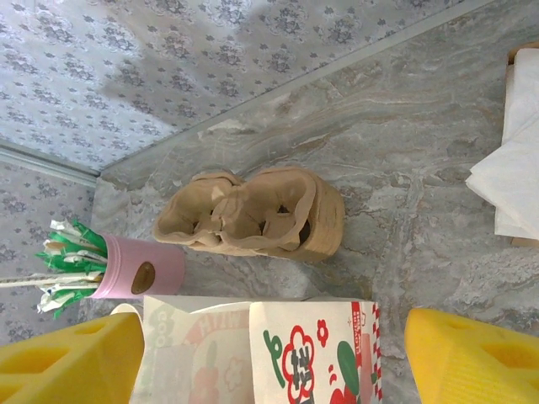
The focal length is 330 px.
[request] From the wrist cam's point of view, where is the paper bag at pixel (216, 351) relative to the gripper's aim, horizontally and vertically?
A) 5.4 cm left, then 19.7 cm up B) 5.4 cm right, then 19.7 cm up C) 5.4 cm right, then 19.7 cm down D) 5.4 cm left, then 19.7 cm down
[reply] D)
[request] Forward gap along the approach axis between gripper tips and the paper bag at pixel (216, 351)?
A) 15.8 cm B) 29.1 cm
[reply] A)
